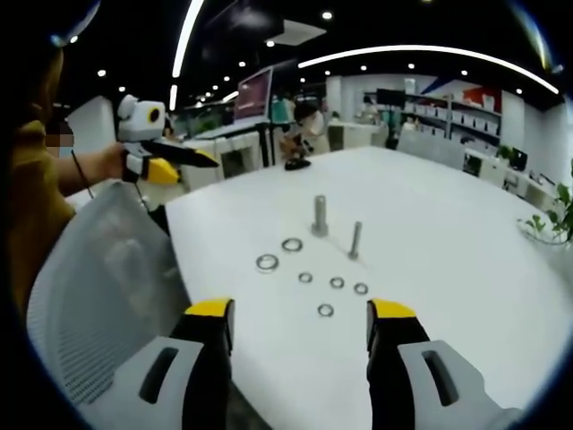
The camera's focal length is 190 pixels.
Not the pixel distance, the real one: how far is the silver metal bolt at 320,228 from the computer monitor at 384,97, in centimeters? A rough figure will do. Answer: Around 338cm.
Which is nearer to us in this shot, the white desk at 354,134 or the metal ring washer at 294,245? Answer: The metal ring washer is the nearer one.
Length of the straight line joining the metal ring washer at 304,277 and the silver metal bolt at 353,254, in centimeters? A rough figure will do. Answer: About 8cm.
